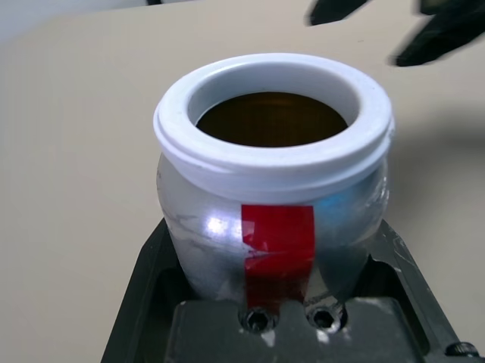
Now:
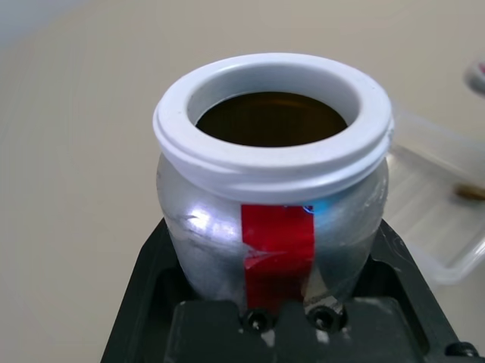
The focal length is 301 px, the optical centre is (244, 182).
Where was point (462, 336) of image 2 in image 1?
hidden
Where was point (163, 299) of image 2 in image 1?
on the gripper
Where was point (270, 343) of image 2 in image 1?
on the gripper
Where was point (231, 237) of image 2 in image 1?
moved
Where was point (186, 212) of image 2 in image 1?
moved
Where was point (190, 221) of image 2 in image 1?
moved
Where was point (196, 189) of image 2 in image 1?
moved
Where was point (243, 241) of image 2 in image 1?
moved
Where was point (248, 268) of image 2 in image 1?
on the gripper
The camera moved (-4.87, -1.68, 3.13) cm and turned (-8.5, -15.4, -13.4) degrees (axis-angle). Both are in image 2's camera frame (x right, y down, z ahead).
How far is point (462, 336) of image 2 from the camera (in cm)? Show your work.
In image 1: hidden, so can't triangulate
Depth by eye ~ 16.0 cm
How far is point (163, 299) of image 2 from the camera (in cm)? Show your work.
In image 1: it moves with the camera, so can't triangulate
Depth by eye ~ 7.9 cm
